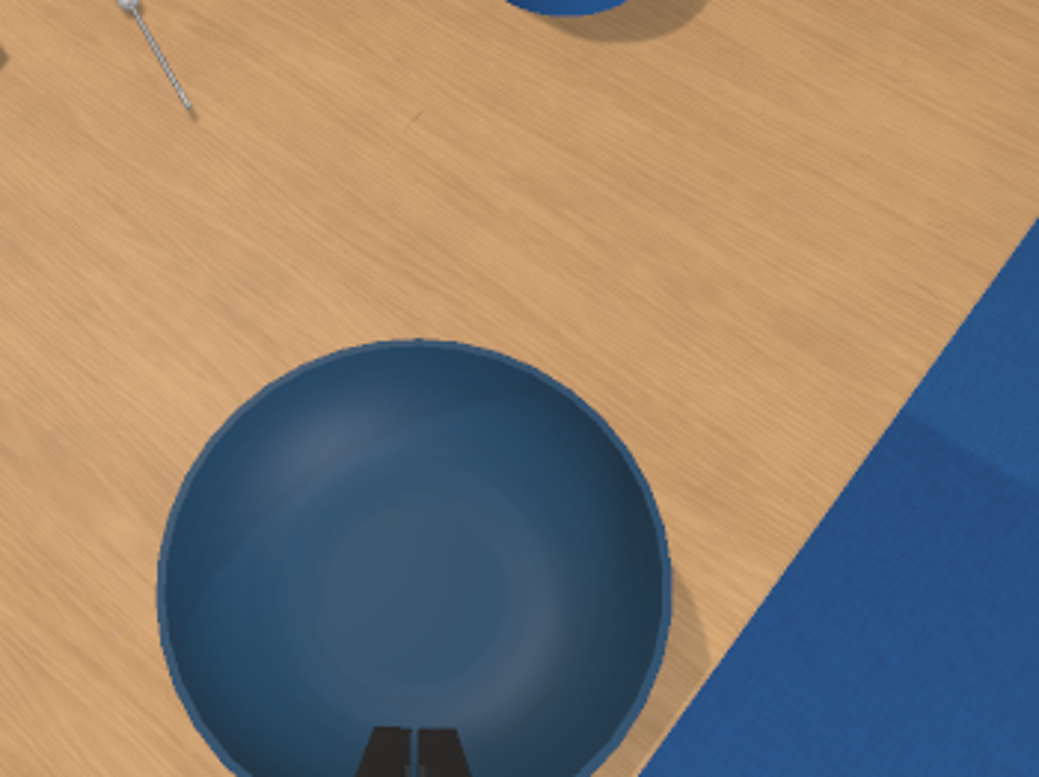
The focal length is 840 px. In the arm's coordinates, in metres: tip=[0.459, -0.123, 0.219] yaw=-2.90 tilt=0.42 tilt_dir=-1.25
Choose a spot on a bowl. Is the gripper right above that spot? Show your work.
Bowl: at (414, 576)
Spot straight below the gripper: (430, 774)
Offset right in the image ≈ -0.008 m
Offset up in the image ≈ 0.069 m
Image right, in the arm's axes = (cos(yaw), sin(yaw)) = (cos(-2.90), sin(-2.90)) = (-0.971, -0.239)
Image up, in the arm's axes = (-sin(yaw), cos(yaw)) = (0.239, -0.971)
Move = offset right × image right + offset up × image up = -0.008 × (-0.971, -0.239) + 0.069 × (0.239, -0.971) = (0.024, -0.065) m
Goal = tip + move = (0.459, -0.123) + (0.024, -0.065) = (0.483, -0.188) m
Distance to move = √(0.024² + (-0.065)²) = 0.069 m
Lined up (within 0.02 m)? 0.069 ≥ 0.02, so no
